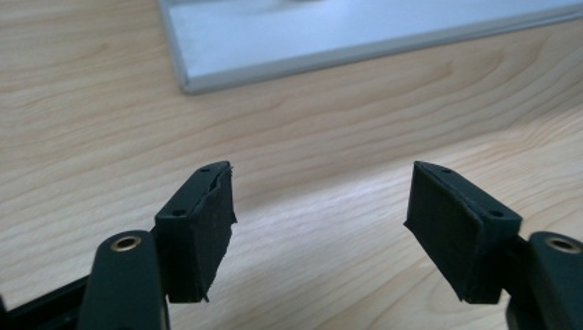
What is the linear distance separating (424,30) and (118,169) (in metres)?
0.22

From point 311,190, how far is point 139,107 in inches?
4.42

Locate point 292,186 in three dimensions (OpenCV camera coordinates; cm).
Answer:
(0.0, 1.1, 15.0)

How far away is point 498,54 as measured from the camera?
9.01 inches

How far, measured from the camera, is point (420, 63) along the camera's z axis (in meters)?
0.21

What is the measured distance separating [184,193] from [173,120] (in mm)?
105

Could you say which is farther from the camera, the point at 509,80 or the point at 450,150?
the point at 509,80

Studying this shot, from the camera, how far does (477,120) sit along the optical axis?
0.609ft

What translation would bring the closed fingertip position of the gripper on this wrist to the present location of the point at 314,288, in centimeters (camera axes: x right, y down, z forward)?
(0.0, 4.3, 1.0)

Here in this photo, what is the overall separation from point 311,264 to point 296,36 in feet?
0.48

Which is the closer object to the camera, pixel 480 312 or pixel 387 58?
pixel 480 312

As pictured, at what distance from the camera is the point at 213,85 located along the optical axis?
181mm

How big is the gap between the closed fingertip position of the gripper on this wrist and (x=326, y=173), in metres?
0.04

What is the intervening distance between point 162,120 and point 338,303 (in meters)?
0.13

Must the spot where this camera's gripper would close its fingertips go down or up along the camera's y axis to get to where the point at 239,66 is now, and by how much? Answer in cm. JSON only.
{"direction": "up", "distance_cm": 6.6}

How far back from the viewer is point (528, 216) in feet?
0.49

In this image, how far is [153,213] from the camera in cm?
13.7

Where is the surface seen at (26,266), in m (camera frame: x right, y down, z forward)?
(-0.108, 0.041, 0.121)

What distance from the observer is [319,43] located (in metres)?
0.20

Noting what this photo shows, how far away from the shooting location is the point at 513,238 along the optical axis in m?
0.07

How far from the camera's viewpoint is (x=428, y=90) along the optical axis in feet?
0.65

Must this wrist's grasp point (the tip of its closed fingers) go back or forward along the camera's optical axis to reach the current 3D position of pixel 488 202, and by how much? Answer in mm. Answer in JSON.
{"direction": "back", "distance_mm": 42}

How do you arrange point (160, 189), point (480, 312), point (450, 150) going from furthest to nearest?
1. point (450, 150)
2. point (160, 189)
3. point (480, 312)

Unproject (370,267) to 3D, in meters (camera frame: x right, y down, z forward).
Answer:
(0.034, 0.044, 0.130)

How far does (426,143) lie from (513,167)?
49 millimetres

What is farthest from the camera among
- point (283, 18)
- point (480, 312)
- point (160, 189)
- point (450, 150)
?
point (283, 18)
